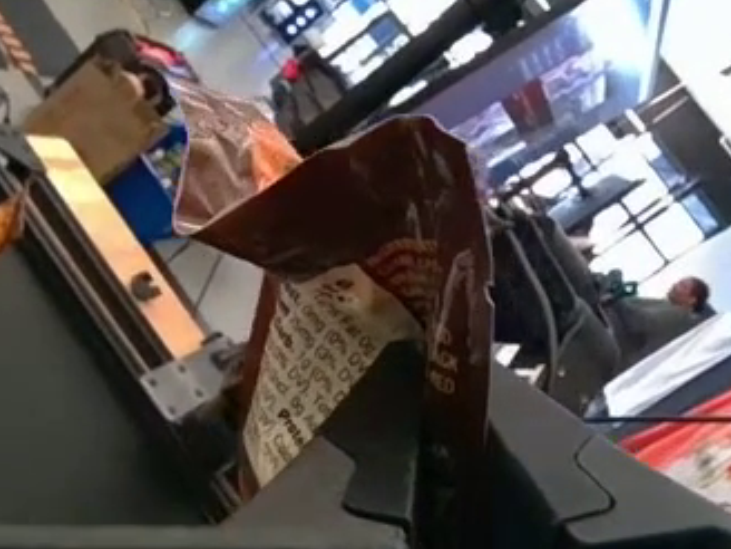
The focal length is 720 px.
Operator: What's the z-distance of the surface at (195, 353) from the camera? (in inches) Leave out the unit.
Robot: 29.7
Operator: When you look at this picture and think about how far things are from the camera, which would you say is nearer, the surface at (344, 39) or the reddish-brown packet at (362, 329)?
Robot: reddish-brown packet at (362, 329)
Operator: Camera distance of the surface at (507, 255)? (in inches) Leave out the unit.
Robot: 18.3
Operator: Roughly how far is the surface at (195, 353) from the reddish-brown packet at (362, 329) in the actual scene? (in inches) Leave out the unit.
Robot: 26.0
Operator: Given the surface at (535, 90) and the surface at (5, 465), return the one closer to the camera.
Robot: surface at (5, 465)
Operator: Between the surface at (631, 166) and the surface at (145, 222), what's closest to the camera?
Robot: surface at (145, 222)
